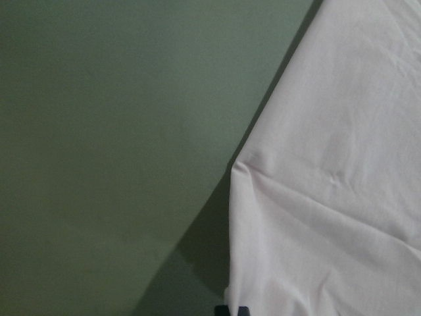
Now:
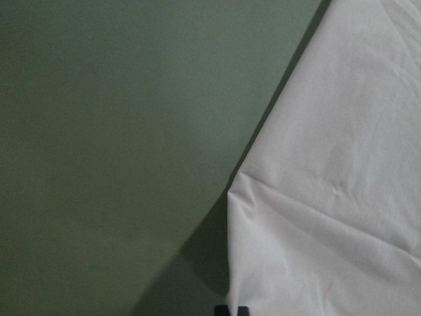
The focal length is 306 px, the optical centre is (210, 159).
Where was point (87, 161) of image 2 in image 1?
[82, 163]
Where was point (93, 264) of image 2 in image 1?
[87, 267]
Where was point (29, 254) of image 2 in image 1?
[23, 256]
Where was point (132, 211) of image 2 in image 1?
[128, 213]
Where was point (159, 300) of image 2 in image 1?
[154, 303]
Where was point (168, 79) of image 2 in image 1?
[164, 80]
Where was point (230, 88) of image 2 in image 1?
[227, 90]
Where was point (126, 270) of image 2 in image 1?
[121, 273]
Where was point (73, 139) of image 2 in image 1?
[68, 140]
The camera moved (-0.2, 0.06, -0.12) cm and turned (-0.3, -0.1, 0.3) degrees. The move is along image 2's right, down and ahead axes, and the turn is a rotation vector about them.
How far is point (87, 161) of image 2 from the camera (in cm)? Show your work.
Match in image 1: (82, 163)
Lens distortion: small
Without the rotation = (82, 163) rotated by (0.3, 0.1, -0.3) degrees = (83, 162)
Shift in x = 83 - 87 = -4 px, too small to triangulate
Estimated depth ≈ 19.8 cm
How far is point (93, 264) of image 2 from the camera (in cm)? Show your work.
Match in image 1: (87, 267)
Lens distortion: small
Without the rotation = (87, 267) rotated by (0.3, 0.1, -0.3) degrees = (88, 266)
Shift in x = 88 - 93 = -5 px, too small to triangulate
Estimated depth ≈ 19.6 cm
